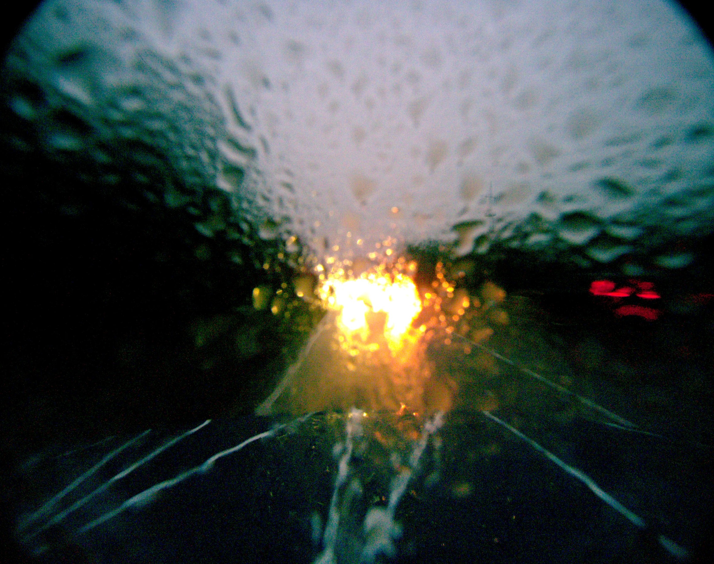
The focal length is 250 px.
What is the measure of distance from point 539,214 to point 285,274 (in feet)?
186

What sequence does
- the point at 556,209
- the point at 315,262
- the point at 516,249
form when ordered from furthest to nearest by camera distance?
the point at 556,209, the point at 315,262, the point at 516,249

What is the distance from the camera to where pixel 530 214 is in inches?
2201

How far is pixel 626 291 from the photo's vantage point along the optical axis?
6.49 m

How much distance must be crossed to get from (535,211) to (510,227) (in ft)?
110

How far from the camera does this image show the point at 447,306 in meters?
13.8

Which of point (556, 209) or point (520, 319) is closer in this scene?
point (520, 319)

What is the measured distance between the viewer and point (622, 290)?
6.56m

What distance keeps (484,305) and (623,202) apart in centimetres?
2970

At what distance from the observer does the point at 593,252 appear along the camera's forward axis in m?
19.2

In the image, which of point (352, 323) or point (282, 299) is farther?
point (282, 299)

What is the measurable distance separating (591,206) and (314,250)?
66.5 meters

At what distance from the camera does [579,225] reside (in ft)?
72.0

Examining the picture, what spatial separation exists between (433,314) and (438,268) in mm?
43406

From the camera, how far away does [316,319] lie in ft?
39.9

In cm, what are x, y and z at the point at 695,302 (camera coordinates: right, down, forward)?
(727, 38, 540)

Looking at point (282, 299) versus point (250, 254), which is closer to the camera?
point (250, 254)

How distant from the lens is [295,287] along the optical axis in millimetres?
27505

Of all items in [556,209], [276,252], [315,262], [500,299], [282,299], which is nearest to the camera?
[500,299]

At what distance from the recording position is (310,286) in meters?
34.7

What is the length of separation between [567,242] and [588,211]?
10.0ft

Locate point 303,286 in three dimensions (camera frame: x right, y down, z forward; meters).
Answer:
(-7.36, 0.28, 33.90)

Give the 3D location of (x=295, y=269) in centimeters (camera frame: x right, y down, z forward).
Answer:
(-670, -166, 2672)
